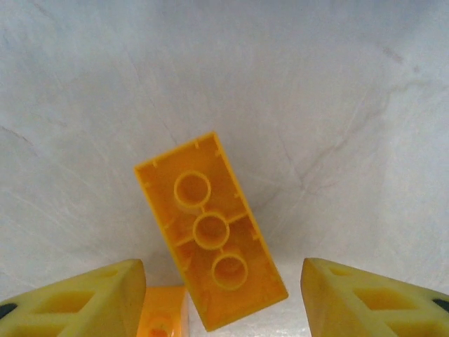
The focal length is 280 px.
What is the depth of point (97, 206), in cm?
11.8
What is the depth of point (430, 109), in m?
0.116
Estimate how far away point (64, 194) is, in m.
0.118
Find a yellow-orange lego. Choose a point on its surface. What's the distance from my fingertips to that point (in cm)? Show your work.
Where the fingertips would meet: pixel (222, 273), depth ≈ 9.3 cm
Yellow-orange lego: pixel (205, 217), depth ≈ 9.5 cm
Forward = object depth − fingertip depth = 9.5 − 9.3 = 0.2 cm
Right of the fingertips ≈ -0.6 cm
Down from the fingertips ≈ -1.8 cm
Distance = √(forward² + right² + down²) = √(0.2² + (-0.6)² + (-1.8)²) = 1.9 cm
